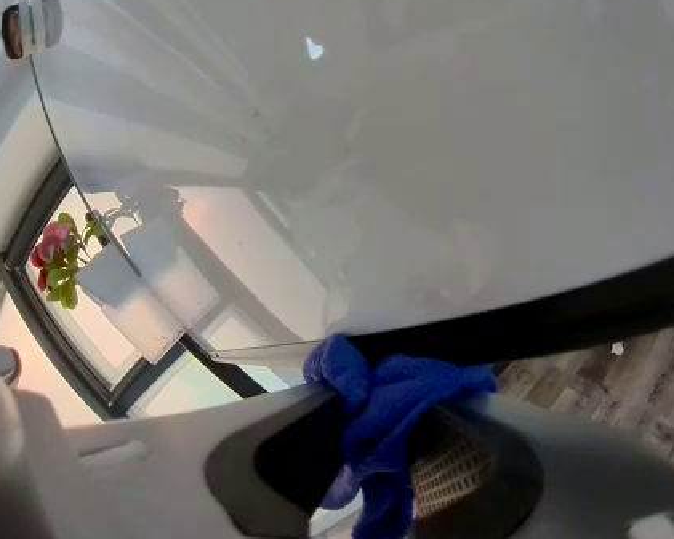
How far away from the viewer does the point at (165, 384) sit?

Roughly 87 centimeters.

nearer the camera? the point at (580, 379) or the soft blue cloth located at (386, 419)

The soft blue cloth located at (386, 419) is closest.

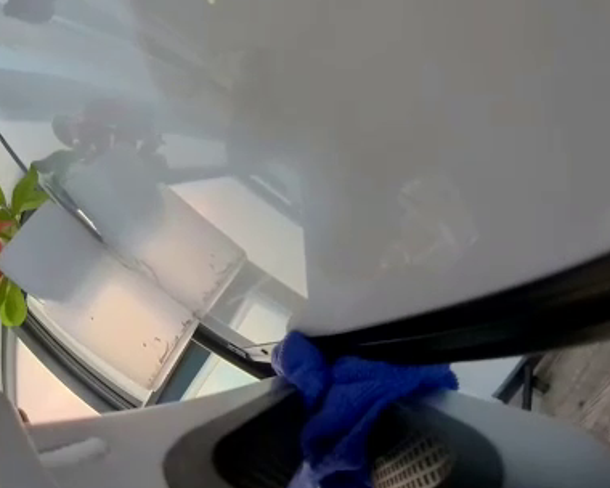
How far away from the viewer does the blue cloth located at (350, 408) sit?

Roughly 8 centimeters.

